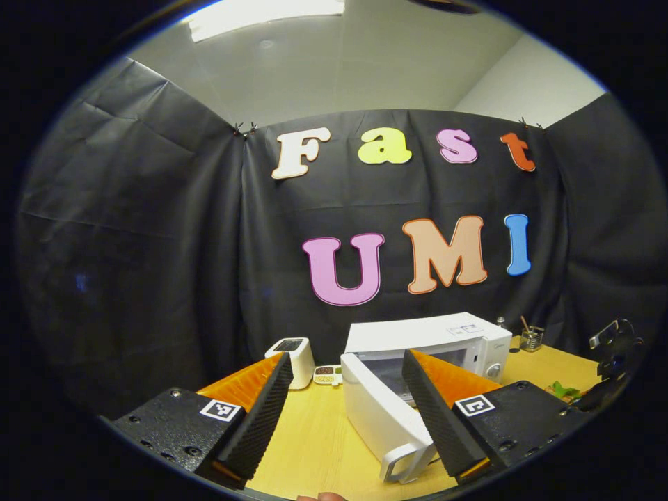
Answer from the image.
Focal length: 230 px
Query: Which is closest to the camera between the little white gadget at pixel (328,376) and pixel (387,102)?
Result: little white gadget at pixel (328,376)
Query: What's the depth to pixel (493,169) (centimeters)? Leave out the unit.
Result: 75.4
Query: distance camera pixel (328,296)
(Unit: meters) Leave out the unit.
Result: 0.814
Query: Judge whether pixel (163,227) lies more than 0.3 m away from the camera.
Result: Yes
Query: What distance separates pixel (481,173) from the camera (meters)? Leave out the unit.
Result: 0.763
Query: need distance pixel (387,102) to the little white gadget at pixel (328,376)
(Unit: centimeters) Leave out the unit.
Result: 178.0
